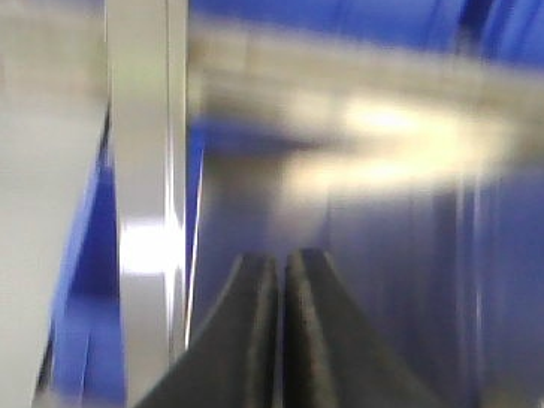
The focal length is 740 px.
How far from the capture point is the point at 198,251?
53.2 cm

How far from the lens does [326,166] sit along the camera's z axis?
63.5 cm

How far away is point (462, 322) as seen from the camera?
0.490 meters

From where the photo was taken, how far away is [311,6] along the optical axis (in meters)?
0.726

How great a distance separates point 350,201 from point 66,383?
51.0 centimetres

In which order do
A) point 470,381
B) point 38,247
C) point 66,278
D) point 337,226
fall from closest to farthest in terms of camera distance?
point 470,381
point 337,226
point 66,278
point 38,247

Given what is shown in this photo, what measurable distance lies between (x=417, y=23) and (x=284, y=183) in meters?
0.255

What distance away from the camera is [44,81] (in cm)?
68.2

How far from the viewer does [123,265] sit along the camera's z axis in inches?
27.72

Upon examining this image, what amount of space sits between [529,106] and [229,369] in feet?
2.231

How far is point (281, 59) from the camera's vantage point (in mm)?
665

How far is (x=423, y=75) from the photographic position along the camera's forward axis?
2.236 feet

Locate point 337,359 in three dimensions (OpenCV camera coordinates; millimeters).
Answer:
(7, 18, 86)

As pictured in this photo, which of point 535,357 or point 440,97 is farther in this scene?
point 440,97

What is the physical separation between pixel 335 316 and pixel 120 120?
0.556 metres

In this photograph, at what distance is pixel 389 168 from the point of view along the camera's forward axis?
638mm

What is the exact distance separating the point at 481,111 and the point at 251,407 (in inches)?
24.87

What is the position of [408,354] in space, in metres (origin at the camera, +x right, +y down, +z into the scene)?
(0.083, 0.091, 0.464)

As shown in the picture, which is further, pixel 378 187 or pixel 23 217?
pixel 23 217

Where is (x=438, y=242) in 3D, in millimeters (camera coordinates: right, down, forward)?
(125, 29, 558)

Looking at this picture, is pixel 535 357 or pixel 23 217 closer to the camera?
pixel 535 357

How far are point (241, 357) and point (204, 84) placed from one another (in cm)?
56.5

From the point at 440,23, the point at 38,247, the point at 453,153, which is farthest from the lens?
the point at 38,247
